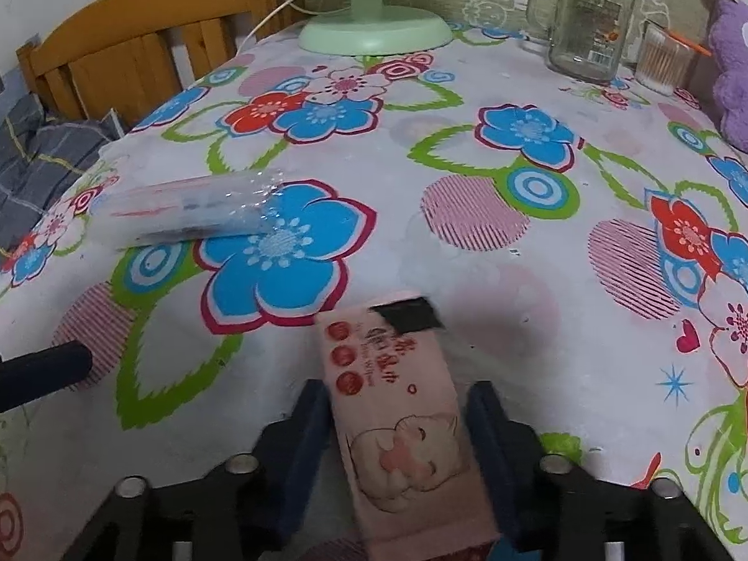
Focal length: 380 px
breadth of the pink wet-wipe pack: 38 millimeters
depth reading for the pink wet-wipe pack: 100 millimeters
